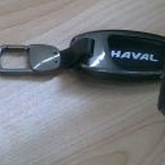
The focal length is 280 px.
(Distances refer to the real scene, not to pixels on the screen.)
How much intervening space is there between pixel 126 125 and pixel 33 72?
0.071m

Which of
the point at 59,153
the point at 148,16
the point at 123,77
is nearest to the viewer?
the point at 59,153

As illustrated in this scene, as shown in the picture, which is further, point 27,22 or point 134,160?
point 27,22

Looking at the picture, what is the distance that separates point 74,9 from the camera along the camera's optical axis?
0.223m

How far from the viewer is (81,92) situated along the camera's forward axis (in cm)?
19.2

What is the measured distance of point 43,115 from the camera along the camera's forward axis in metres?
0.177

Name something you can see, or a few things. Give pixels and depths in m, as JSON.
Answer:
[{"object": "fob", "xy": [123, 55], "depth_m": 0.202}]

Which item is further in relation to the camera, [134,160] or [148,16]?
[148,16]

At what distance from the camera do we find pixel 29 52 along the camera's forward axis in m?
0.185

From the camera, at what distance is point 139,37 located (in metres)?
0.210

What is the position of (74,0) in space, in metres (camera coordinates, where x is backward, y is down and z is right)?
(-0.227, -0.066, -0.007)

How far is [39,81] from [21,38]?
0.036 meters

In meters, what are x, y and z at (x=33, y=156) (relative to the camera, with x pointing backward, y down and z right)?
(-0.164, 0.043, -0.029)

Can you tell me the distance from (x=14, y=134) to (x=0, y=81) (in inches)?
1.43

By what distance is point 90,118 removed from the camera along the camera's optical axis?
18.6 centimetres

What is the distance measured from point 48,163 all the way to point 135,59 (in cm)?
9.5

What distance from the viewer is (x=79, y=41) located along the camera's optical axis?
0.187 m

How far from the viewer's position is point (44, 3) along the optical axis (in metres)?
0.217
